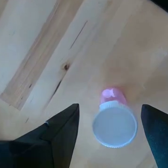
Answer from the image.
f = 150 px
Prompt: I need the distance between the fingertips and the pink medicine bottle seen at (114,126). I need it in inches.
Response: 0.9

